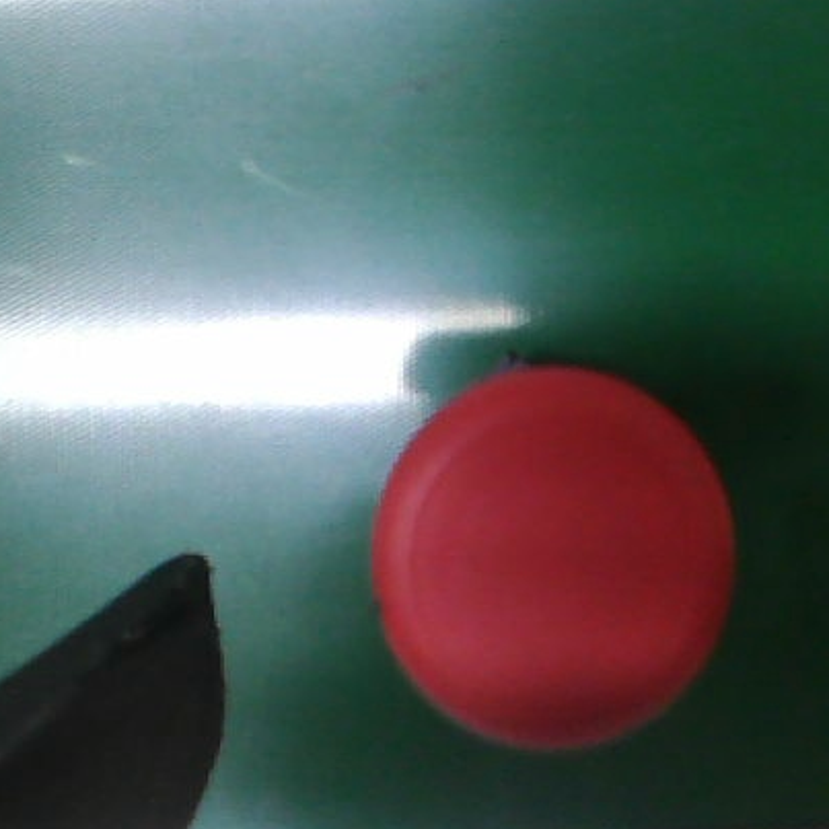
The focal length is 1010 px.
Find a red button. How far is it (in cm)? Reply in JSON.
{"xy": [556, 519], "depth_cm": 12.1}
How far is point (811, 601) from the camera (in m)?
0.182
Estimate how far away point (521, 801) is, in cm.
17.9
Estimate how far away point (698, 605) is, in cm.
12.1
